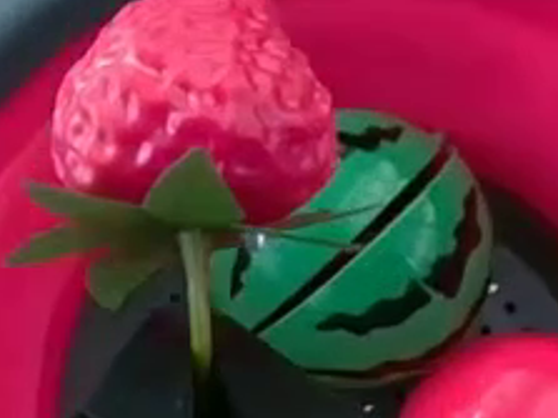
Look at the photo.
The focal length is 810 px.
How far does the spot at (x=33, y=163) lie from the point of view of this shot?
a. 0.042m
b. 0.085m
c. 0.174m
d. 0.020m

c

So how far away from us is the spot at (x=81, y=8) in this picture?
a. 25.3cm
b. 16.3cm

b

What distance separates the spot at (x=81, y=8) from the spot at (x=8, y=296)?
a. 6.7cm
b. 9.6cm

a

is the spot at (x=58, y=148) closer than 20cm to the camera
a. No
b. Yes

b

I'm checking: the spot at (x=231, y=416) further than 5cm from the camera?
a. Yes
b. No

a

